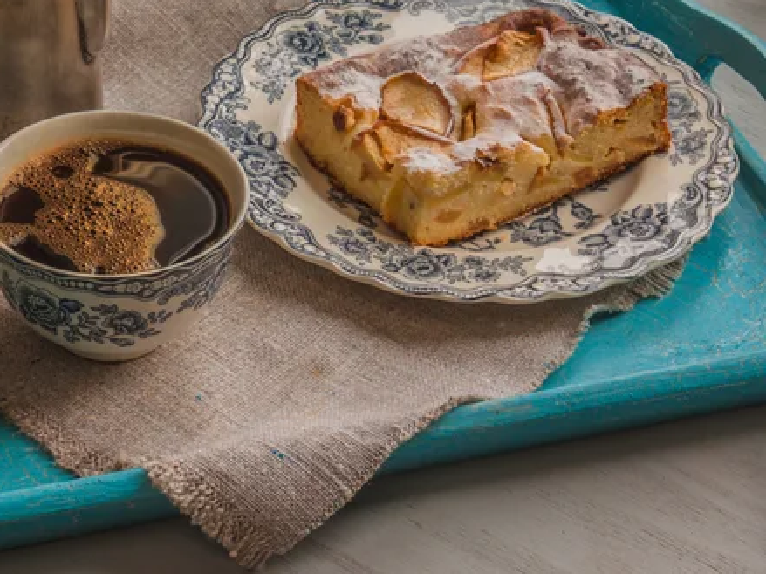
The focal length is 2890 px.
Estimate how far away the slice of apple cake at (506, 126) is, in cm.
105.1
